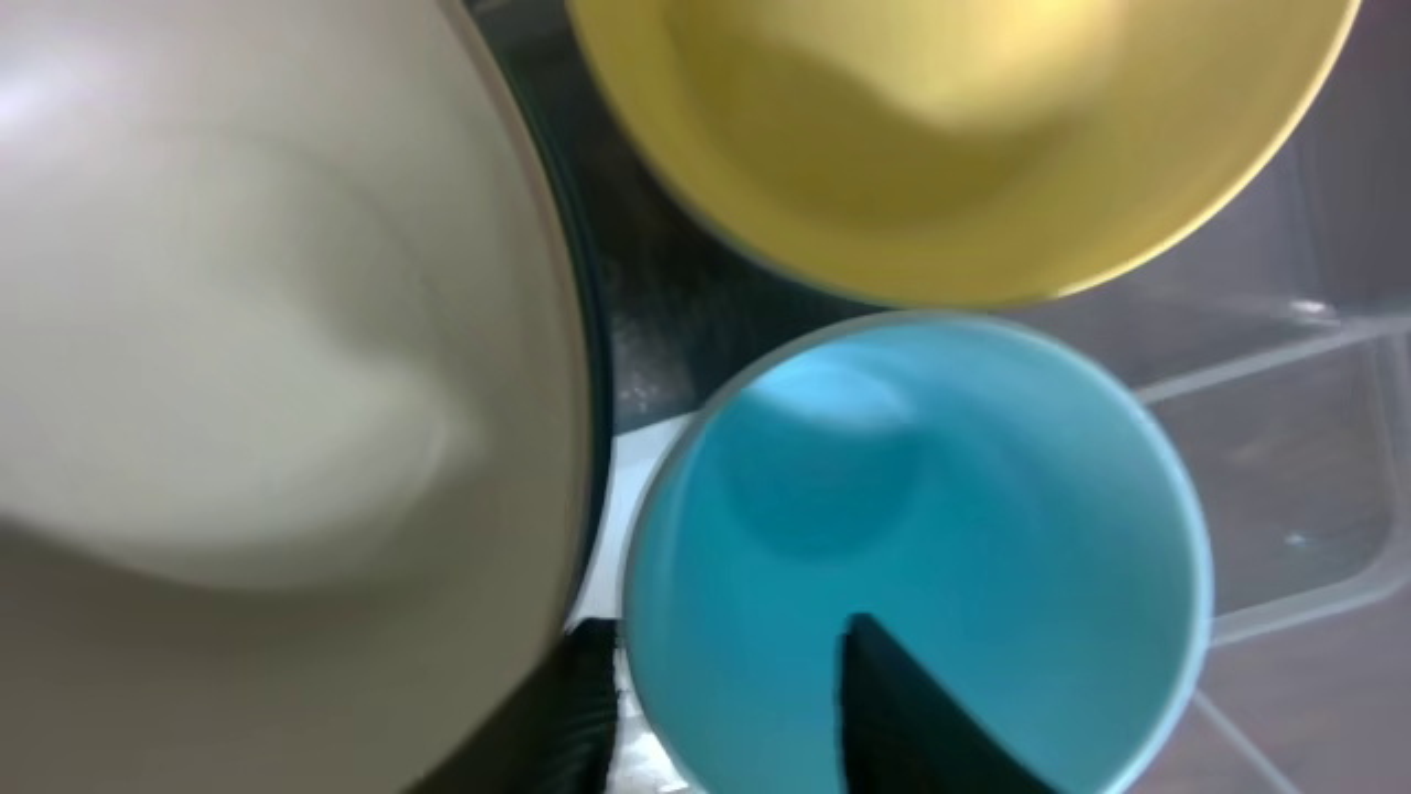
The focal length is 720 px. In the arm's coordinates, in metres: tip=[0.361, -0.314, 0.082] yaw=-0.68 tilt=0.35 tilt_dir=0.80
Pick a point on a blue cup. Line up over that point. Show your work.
Blue cup: pixel (922, 477)
Where the gripper would land: (696, 495)
Offset right in the image ~ 0.051 m
Offset up in the image ~ 0.009 m
Image right, in the arm's axes = (cos(yaw), sin(yaw)) = (cos(-0.68), sin(-0.68)) = (0.778, -0.629)
Image up, in the arm's axes = (-sin(yaw), cos(yaw)) = (0.629, 0.778)
Move = offset right * image right + offset up * image up = 0.051 * (0.778, -0.629) + 0.009 * (0.629, 0.778) = (0.045, -0.025) m
New position = tip + move = (0.361, -0.314) + (0.045, -0.025) = (0.406, -0.339) m
Length of the move = sqrt(0.045**2 + (-0.025)**2) = 0.051 m
Lined up already (within 0.02 m)? 0.051 >= 0.02, so no
